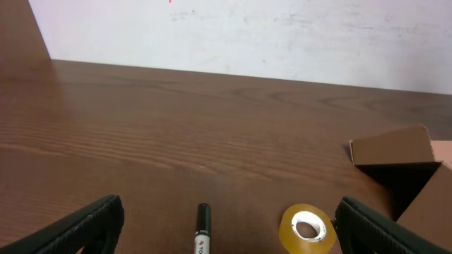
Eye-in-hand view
Operator: Toward which side of the frame must the tape roll at pixel (301, 212) be moved to get to the box at pixel (405, 159)? Say left or right.
Robot: Right
Operator: Compared with the tape roll at pixel (301, 212), which side is the black marker at pixel (203, 221) on in the image, left or right?
Robot: Left
Operator: In the camera image, is the tape roll at pixel (301, 212) up or down from the box at pixel (405, 159)?
Robot: Down
Operator: Tell me if the black marker at pixel (203, 221) is up or down from the box at pixel (405, 159) in this photo.
Robot: Down
